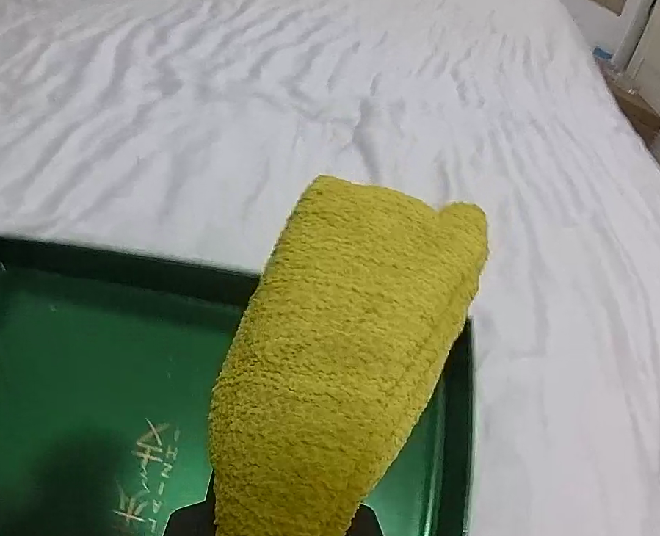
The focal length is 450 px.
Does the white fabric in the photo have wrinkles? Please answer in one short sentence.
Yes, the white fabric has wrinkles.
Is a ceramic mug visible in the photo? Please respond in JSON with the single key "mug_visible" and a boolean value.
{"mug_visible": false}
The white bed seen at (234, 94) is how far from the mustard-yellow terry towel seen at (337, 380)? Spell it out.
Sixteen inches
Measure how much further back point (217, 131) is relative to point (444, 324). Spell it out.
Eleven inches
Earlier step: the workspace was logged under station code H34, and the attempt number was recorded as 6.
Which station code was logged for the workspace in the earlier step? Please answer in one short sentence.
The workspace was logged under station code H34.
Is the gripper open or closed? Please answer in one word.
Closed
